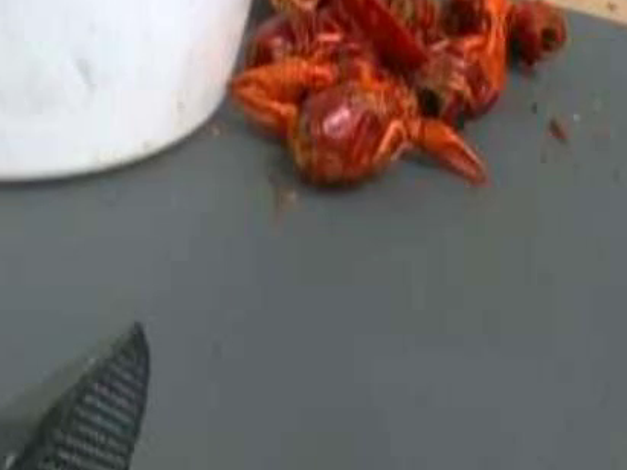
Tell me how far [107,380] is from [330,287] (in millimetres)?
145

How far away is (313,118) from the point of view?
0.274 m

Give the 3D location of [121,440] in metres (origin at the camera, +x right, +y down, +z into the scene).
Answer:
(-0.027, 0.022, 0.108)

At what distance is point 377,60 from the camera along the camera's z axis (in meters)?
0.349

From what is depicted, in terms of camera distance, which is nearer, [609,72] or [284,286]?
[284,286]

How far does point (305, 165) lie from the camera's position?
0.281 meters

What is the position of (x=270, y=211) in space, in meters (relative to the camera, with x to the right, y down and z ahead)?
(-0.014, -0.006, 0.269)

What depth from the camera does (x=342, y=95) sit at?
10.94 inches

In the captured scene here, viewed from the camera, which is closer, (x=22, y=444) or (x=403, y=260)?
(x=22, y=444)

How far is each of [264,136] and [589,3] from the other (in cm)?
36.1

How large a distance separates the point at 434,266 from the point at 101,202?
11.5 centimetres

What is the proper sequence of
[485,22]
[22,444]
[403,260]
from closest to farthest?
1. [22,444]
2. [403,260]
3. [485,22]

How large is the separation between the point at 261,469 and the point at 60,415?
0.102m

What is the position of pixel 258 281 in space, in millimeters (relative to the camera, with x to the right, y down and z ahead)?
(-17, 11, 240)

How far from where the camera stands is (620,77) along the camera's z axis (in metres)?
0.450

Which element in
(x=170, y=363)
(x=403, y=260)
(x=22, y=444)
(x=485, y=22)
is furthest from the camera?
(x=485, y=22)

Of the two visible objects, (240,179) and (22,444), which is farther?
(240,179)

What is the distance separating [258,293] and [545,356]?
0.096 metres

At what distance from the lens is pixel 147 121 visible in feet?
0.864

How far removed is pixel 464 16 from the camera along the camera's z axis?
40.9 centimetres

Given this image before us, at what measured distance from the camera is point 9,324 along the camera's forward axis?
0.682ft

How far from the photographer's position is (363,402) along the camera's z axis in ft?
0.692

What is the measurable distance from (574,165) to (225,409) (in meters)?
0.218
